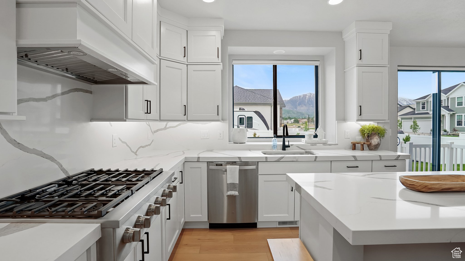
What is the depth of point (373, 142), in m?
3.170
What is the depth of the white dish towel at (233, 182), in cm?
260.5
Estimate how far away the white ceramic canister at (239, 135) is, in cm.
328.3
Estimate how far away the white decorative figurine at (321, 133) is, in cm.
337.9
